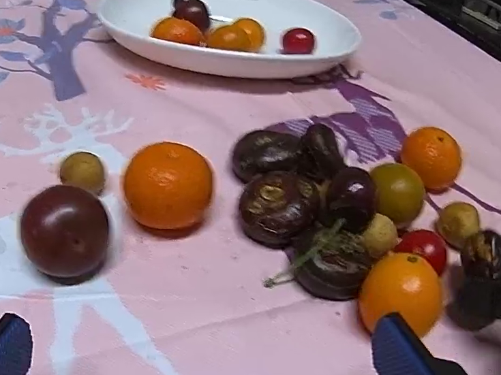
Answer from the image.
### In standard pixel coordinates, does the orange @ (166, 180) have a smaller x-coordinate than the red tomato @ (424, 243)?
Yes.

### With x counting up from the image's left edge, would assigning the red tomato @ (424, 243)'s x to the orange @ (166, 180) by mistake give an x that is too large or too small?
Too large.

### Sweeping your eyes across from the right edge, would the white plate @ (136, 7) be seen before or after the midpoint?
After.

